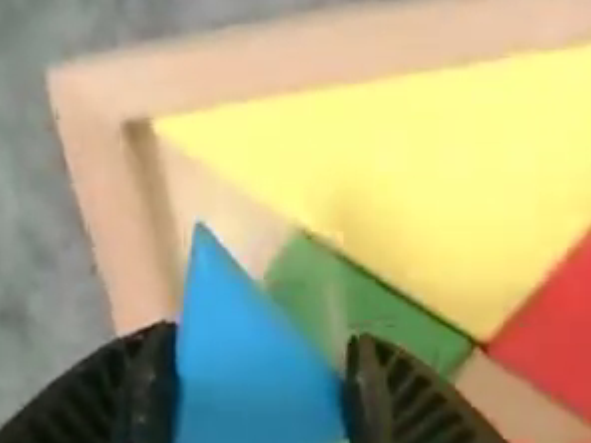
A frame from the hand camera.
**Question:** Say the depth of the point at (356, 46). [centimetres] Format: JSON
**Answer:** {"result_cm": 13.7}

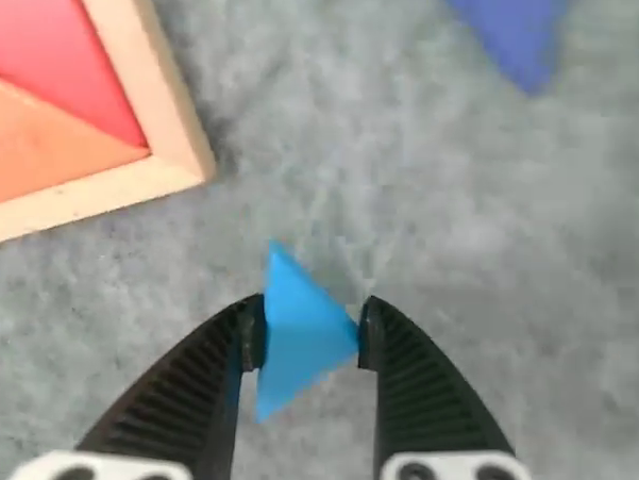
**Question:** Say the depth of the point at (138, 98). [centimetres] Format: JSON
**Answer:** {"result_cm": 10.5}

